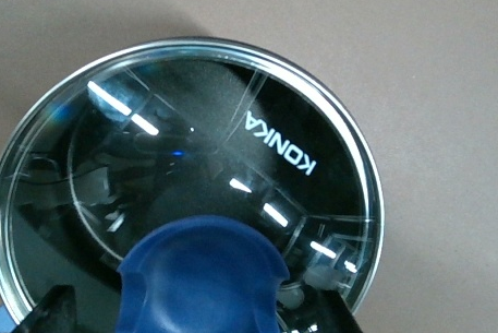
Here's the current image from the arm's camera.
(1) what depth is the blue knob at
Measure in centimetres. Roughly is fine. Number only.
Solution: 14
